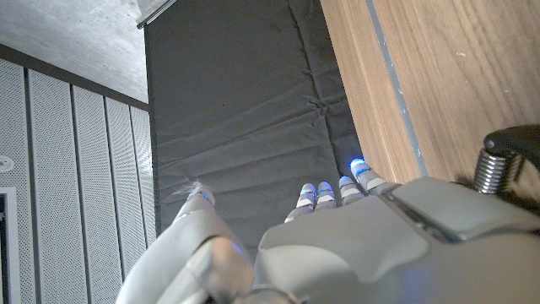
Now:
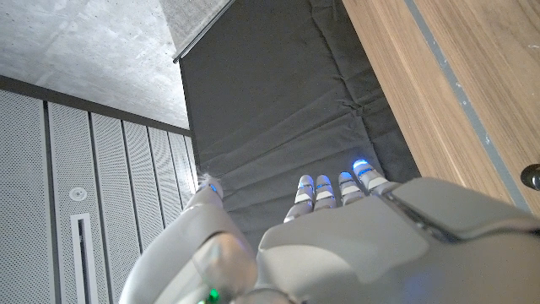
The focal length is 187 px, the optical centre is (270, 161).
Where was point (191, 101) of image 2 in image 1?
[154, 74]
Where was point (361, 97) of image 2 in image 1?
[327, 96]
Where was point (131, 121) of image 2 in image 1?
[83, 87]
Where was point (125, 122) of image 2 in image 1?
[75, 87]
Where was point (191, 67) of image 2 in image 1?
[156, 36]
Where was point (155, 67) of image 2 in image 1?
[115, 29]
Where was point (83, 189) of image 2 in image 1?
[9, 159]
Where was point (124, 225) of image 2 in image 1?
[63, 205]
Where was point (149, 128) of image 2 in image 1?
[107, 99]
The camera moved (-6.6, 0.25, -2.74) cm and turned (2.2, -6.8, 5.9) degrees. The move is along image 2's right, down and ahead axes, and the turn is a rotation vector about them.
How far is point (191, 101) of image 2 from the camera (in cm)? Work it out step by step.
In image 1: (154, 74)
Lens distortion: small, but non-square pixels can throw off triangulation
Depth ≈ 106.0 cm
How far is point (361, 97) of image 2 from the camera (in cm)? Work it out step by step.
In image 1: (327, 96)
Lens distortion: small, but non-square pixels can throw off triangulation
Depth ≈ 62.8 cm
